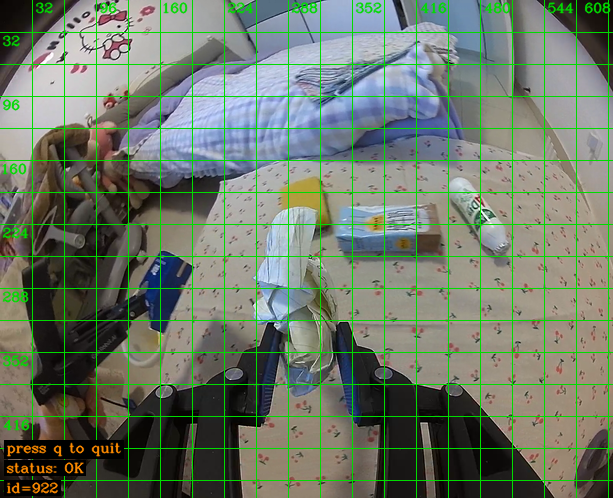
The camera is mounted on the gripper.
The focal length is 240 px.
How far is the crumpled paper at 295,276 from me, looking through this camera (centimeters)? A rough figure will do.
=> 10
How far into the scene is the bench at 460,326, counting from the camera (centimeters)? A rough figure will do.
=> 20
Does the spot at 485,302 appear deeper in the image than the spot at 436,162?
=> No
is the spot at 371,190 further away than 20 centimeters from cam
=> Yes
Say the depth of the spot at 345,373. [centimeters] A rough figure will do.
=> 9
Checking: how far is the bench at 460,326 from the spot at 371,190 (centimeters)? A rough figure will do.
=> 22
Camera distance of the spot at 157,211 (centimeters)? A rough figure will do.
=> 126
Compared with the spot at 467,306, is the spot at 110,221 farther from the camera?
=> Yes
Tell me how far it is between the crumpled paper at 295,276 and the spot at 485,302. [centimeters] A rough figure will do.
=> 22
